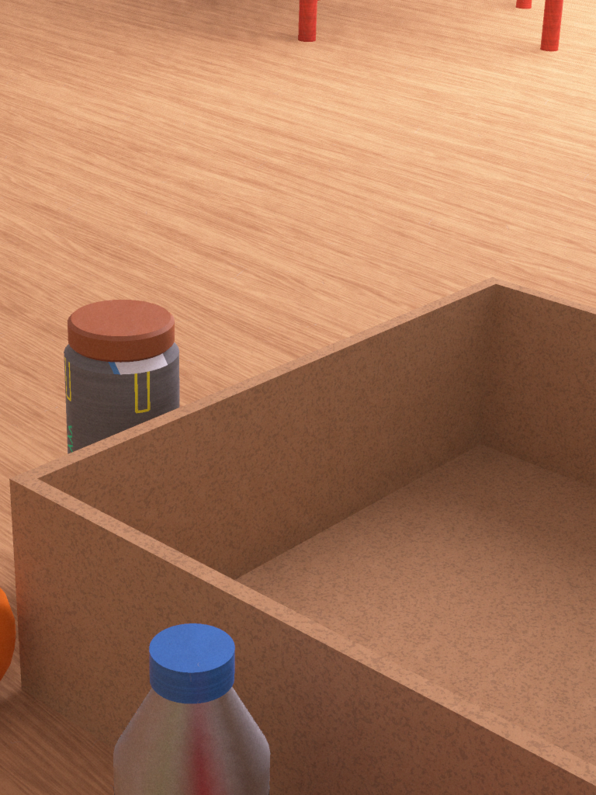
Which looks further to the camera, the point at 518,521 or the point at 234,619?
the point at 518,521

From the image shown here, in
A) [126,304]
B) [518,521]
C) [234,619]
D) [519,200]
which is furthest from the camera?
[519,200]

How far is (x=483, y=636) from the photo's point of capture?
0.786 metres

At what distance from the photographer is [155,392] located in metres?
0.784

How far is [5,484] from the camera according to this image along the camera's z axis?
930 mm

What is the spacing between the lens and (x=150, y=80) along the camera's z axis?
1.995m

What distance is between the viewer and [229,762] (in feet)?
1.669

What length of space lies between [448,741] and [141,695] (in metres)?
0.179

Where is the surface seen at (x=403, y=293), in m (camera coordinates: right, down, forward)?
(0.093, -0.091, 1.271)

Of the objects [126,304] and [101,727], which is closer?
[101,727]

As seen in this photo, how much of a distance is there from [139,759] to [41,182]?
1111mm

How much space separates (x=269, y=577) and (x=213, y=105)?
3.777ft

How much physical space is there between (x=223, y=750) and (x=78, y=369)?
12.48 inches

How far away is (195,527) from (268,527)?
64mm

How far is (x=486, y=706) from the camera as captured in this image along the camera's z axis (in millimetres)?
730

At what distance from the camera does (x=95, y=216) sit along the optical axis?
1440mm

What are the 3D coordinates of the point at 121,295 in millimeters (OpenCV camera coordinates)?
(-151, -87, 1244)

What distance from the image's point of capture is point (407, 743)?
0.555 m

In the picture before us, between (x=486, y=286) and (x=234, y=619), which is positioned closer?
(x=234, y=619)

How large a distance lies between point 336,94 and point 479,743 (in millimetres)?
1521

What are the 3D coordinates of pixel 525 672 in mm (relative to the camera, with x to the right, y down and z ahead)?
(119, 143, 757)

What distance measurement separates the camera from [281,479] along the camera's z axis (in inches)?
32.87

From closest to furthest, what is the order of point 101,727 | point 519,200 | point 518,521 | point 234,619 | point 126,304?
point 234,619 → point 101,727 → point 126,304 → point 518,521 → point 519,200
